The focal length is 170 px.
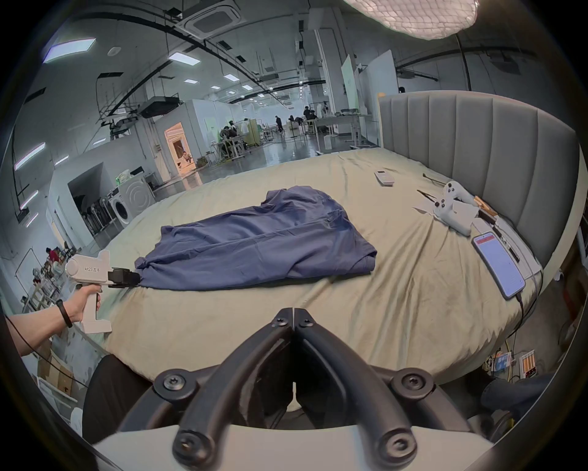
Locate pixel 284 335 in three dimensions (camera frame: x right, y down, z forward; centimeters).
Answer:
(-0.5, 5.1, 7.9)

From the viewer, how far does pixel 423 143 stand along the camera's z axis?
55.5cm

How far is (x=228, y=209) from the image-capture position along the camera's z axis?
59.7 centimetres

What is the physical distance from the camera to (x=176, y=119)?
4.913 meters

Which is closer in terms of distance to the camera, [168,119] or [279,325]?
[279,325]

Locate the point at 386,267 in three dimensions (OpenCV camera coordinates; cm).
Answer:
(15.8, 5.5, 26.9)

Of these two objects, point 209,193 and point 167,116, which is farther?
point 167,116

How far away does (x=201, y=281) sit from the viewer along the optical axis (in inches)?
12.72

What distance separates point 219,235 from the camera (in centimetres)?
44.4

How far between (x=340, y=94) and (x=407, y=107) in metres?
5.271

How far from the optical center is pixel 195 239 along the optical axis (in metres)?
0.461

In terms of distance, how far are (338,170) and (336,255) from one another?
531mm

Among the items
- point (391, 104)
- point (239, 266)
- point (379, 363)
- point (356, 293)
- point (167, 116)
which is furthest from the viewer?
point (167, 116)

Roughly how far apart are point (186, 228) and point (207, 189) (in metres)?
0.533

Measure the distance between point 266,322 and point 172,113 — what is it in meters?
8.372

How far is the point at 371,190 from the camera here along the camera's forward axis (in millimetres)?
505

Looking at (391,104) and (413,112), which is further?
(391,104)

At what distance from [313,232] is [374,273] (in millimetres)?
149

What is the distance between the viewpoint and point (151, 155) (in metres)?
4.995

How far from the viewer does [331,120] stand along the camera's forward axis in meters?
2.654

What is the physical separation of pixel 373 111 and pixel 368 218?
3.661 m

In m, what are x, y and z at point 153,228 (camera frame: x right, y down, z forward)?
(-0.683, -0.035, 0.665)

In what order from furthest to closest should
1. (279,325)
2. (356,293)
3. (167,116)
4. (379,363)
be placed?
(167,116), (356,293), (379,363), (279,325)
